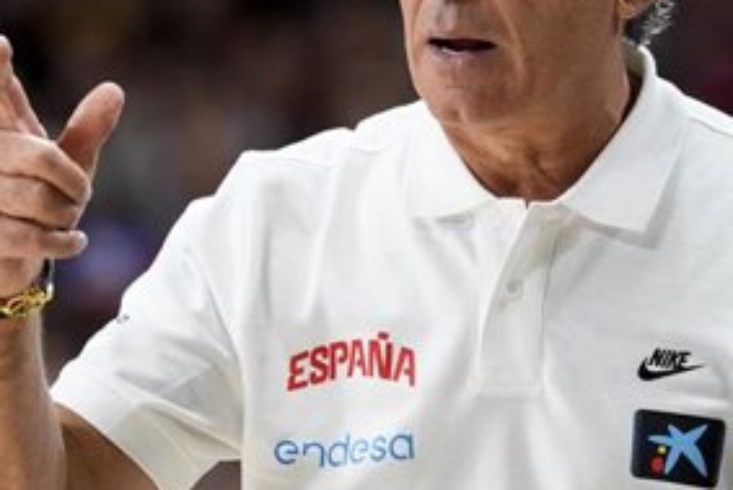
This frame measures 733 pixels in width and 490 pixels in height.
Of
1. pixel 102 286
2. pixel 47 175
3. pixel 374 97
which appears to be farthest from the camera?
pixel 374 97

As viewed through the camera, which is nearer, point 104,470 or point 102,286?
point 104,470

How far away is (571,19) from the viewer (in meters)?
6.33

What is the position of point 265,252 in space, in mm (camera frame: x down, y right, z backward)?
(8, -104, -6508)

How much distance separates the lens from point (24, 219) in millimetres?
5868

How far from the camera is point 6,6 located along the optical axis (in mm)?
24353

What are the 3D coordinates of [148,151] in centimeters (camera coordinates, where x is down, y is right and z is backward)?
(-34, -79, -2279)

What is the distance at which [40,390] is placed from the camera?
237 inches

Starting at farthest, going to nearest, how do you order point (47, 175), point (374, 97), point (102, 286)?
1. point (374, 97)
2. point (102, 286)
3. point (47, 175)

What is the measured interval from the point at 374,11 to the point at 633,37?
16.4 meters

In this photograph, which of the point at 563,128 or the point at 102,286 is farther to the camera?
the point at 102,286

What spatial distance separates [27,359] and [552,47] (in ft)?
2.27

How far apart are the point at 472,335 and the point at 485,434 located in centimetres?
12

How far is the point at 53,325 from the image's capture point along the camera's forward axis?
56.9ft

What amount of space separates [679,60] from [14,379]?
54.6 ft

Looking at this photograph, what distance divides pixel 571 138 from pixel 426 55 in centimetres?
33

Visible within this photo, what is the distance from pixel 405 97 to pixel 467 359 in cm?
1585

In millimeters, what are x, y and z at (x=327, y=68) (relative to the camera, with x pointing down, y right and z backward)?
(-638, -141, -22793)

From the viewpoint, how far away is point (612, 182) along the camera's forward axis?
21.2ft

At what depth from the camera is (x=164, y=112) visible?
23009 mm

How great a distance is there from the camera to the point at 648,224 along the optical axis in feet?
21.1

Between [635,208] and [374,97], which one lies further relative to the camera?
[374,97]

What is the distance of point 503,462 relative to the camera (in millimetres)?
6224
